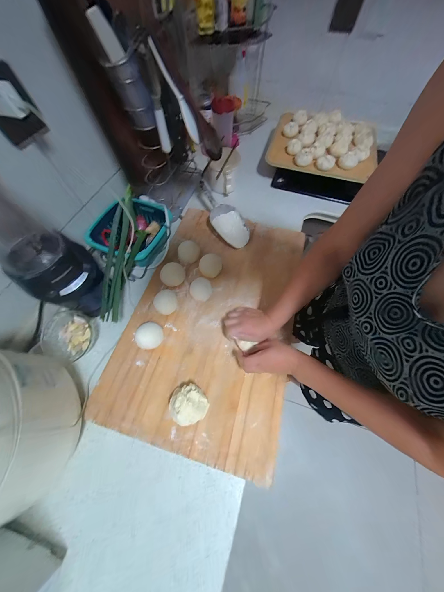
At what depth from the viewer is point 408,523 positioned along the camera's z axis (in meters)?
0.877

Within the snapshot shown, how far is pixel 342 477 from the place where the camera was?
3.302ft

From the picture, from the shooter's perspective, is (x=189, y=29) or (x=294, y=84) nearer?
(x=189, y=29)

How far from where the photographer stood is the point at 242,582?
2.553 feet

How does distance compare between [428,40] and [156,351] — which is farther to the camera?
[428,40]

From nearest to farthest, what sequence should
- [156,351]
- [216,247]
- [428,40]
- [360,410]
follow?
[360,410] < [156,351] < [216,247] < [428,40]

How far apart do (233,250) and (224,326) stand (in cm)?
25.0

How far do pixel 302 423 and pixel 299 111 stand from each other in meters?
1.642

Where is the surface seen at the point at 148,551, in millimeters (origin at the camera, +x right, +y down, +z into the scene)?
(-130, 453, 340)

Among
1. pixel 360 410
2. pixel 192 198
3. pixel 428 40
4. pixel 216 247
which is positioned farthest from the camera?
pixel 428 40

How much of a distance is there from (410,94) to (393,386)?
4.707 feet

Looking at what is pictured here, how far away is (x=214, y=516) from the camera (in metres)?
0.357

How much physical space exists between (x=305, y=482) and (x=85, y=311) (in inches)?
52.64

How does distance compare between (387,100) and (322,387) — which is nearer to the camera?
(322,387)

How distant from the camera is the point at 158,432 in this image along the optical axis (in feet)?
1.287

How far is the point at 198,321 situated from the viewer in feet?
1.633

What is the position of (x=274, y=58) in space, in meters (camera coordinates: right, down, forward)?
(0.228, -1.032, 0.835)

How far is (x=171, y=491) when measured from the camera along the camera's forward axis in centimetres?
37.5

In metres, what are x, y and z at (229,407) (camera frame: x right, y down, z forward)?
(0.016, 0.244, 0.420)

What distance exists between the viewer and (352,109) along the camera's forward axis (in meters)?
0.921

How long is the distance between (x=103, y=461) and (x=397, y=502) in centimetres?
137.6

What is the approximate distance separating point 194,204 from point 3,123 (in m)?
0.481

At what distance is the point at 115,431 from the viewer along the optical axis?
39.9cm
